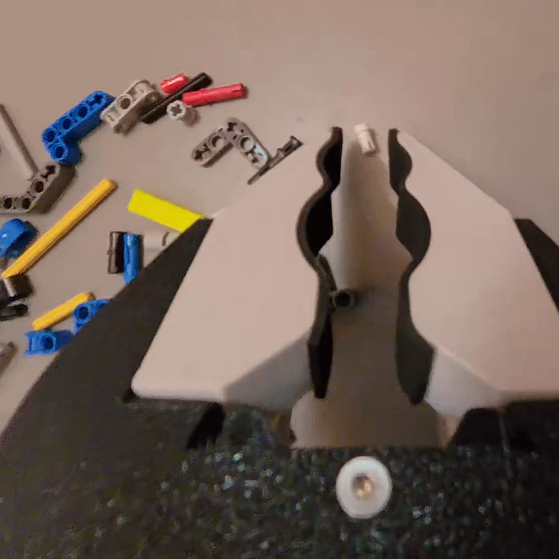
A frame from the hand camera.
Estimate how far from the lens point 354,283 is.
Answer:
Roughly 0.158m from the viewpoint.
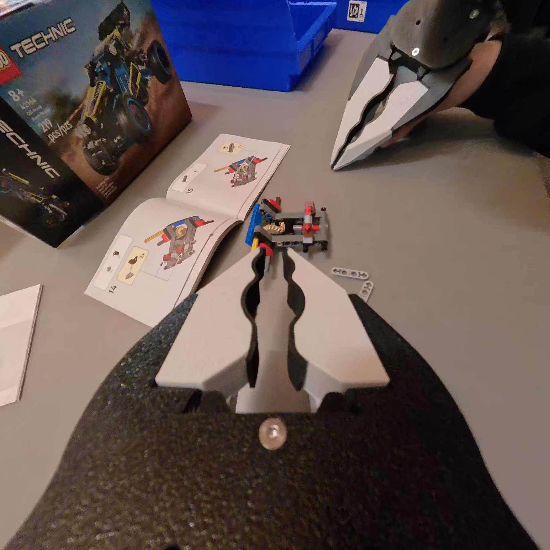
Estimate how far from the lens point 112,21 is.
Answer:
Roughly 0.220m from the viewpoint.
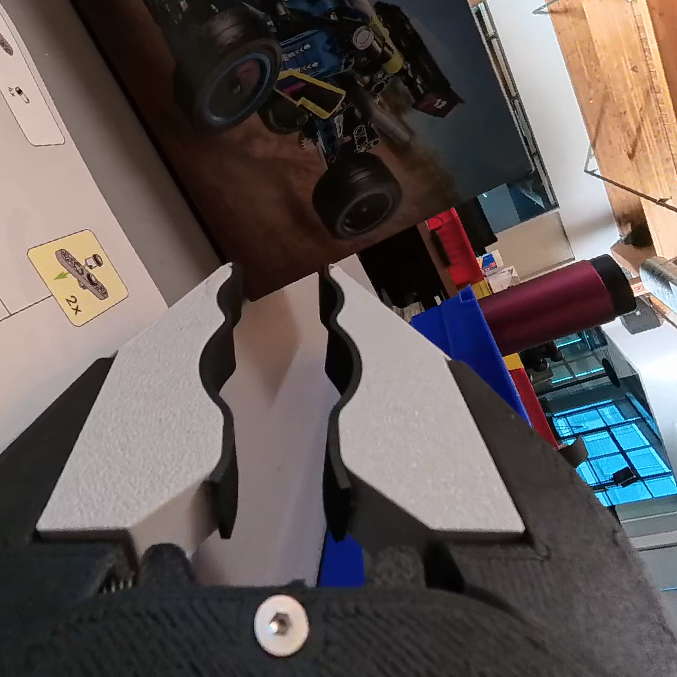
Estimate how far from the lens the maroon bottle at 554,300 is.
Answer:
Roughly 0.436m from the viewpoint.
